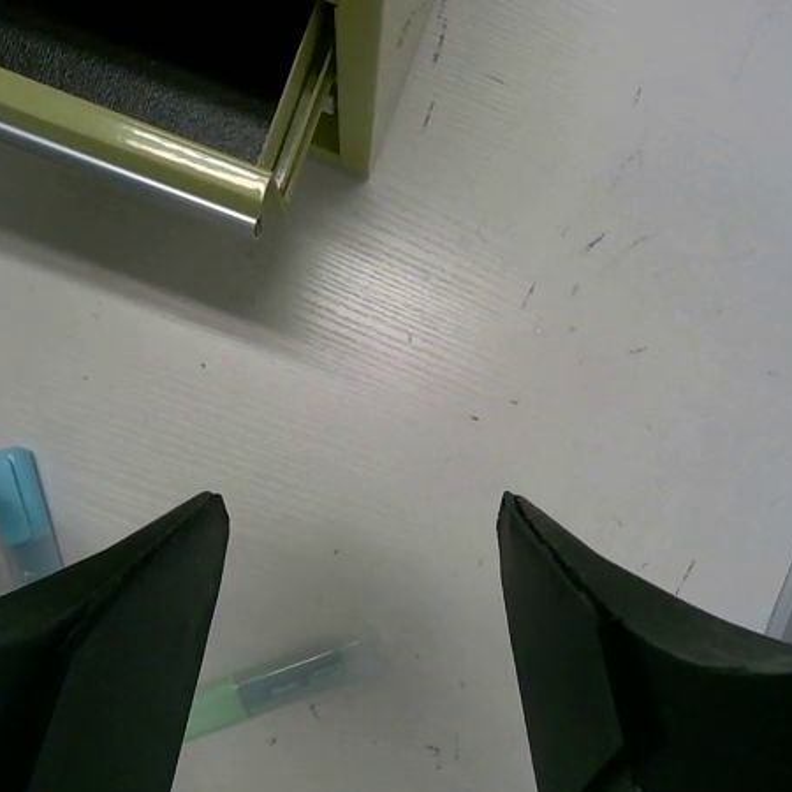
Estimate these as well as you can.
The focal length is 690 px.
How far must the jaws travel forward to reach the level of the blue marker at pixel (9, 470)?
1: 4.3in
2: 6.9in
1
Does reaching the blue marker at pixel (9, 470) mean moving the hand left or right?
1: right
2: left
2
